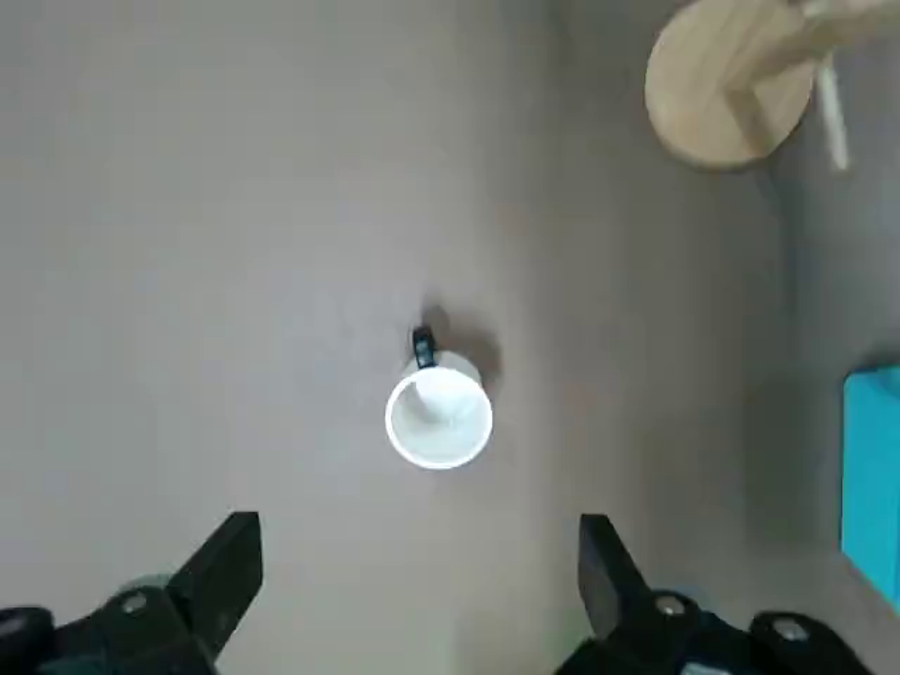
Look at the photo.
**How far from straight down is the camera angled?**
Roughly 13 degrees.

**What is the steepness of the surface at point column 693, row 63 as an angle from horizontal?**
Roughly 3 degrees.

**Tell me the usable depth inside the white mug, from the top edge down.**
Roughly 78 mm.

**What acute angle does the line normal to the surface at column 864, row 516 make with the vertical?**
Roughly 86 degrees.

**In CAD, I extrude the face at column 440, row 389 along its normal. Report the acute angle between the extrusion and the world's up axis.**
Roughly 7 degrees.

